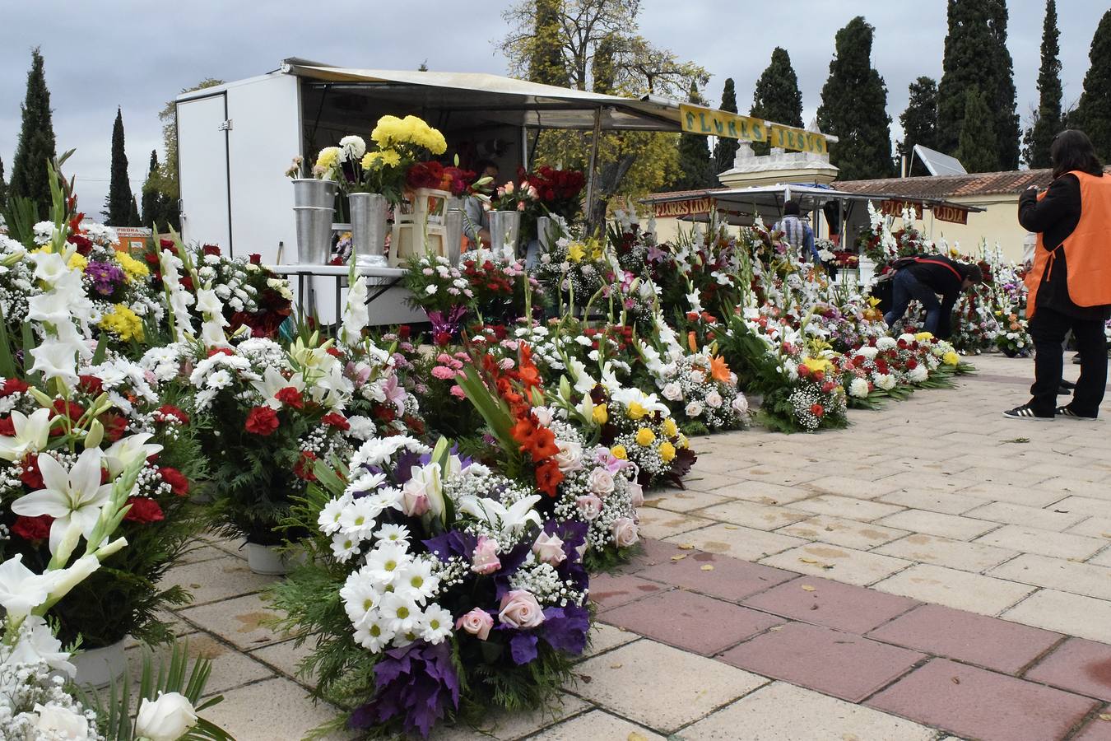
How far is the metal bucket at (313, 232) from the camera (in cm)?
597.3
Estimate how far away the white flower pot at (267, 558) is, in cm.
336.1
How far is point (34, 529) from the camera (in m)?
2.082
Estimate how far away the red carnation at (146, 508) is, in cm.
213.7
